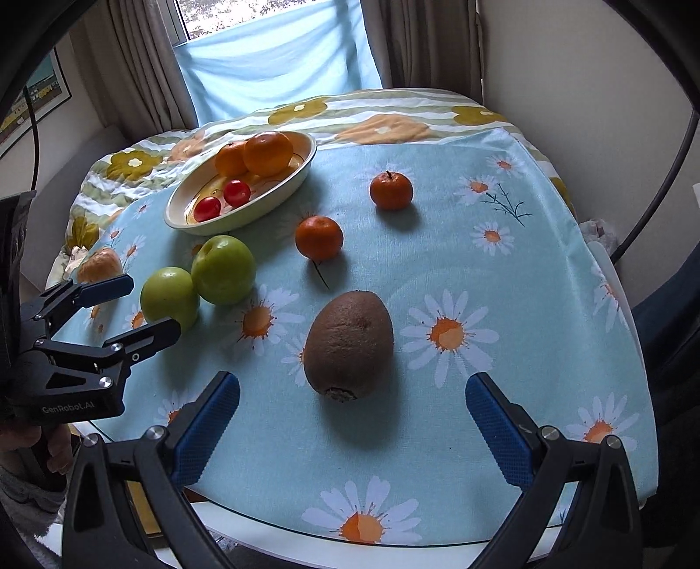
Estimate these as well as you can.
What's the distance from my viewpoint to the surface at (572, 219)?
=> About 17.7 cm from the camera.
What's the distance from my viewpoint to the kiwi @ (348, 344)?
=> About 13.2 cm from the camera.
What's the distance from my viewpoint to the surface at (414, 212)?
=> About 22.7 cm from the camera.
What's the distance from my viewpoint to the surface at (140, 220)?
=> About 33.6 cm from the camera.
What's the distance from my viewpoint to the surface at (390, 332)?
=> About 14.5 cm from the camera.
